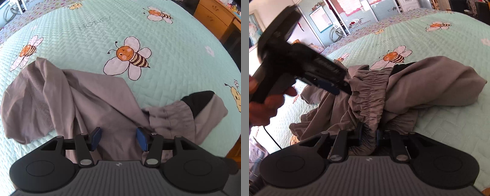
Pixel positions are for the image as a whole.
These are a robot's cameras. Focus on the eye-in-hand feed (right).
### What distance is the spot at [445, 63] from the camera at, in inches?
4.4 inches

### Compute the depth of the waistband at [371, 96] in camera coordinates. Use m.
0.133 meters

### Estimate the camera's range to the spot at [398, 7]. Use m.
1.611 meters

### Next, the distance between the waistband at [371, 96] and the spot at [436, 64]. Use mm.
91 millimeters

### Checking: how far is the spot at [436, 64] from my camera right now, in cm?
11.7 centimeters

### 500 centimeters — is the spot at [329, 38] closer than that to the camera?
Yes

